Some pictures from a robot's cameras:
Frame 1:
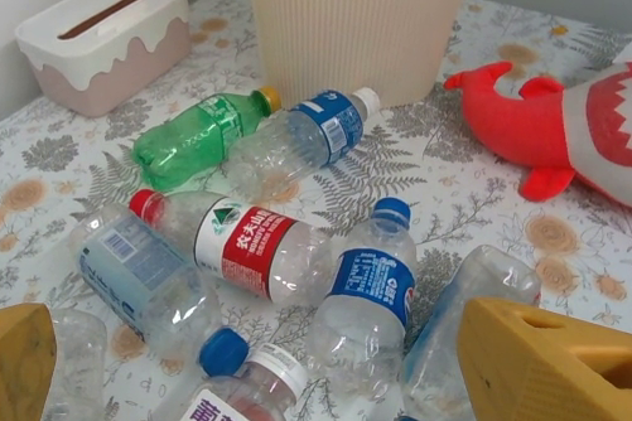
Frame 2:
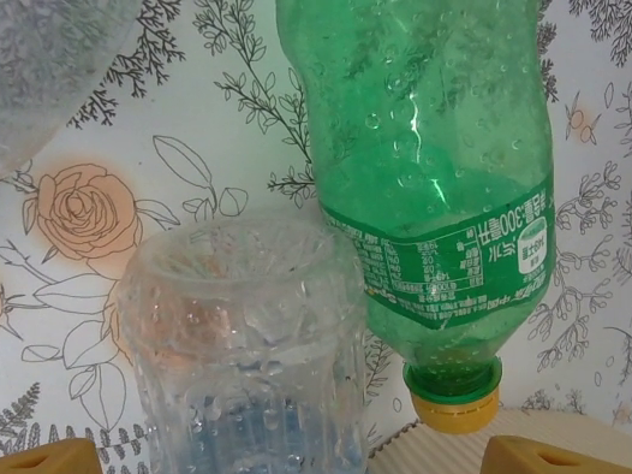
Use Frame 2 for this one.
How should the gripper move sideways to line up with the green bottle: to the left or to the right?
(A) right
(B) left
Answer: (A)
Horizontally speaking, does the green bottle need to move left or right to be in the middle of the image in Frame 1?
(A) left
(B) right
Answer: (B)
